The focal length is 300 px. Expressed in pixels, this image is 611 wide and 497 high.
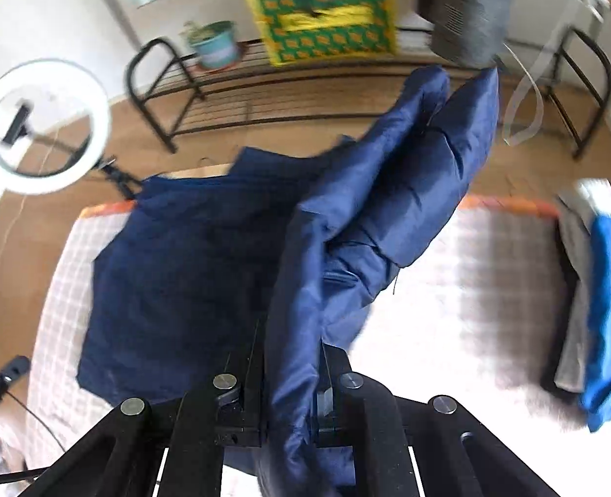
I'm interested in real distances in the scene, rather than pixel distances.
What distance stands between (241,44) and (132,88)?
1.201 feet

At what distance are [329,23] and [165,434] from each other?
758 millimetres

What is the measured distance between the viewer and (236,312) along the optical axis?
0.300 meters

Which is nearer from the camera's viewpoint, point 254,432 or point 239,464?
point 254,432

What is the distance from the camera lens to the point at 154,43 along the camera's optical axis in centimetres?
73.9

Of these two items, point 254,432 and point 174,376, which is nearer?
point 254,432

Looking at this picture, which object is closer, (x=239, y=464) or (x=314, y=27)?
(x=239, y=464)

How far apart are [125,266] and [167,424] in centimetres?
37.9

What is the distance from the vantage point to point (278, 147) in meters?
0.868

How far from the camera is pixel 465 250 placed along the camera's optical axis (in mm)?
306

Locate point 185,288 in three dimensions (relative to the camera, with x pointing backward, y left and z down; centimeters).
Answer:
(-32.8, 14.0, 4.7)

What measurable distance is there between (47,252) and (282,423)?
1.453 meters

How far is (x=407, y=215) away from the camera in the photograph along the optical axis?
111 mm

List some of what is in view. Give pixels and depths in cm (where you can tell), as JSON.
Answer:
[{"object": "black metal rack", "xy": [293, 75]}, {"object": "mat", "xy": [489, 272], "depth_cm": 28.9}, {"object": "jacket", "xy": [342, 223]}, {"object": "ring light", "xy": [43, 125]}, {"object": "plant pot", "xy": [215, 46], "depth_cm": 67.5}, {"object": "yellow-green box", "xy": [328, 12], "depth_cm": 52.2}]

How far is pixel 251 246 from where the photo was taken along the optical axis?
1.092 ft

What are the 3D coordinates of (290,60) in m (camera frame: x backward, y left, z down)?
(-0.662, 0.031, -0.487)

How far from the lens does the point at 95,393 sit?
29.5cm

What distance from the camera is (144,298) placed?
0.335 metres
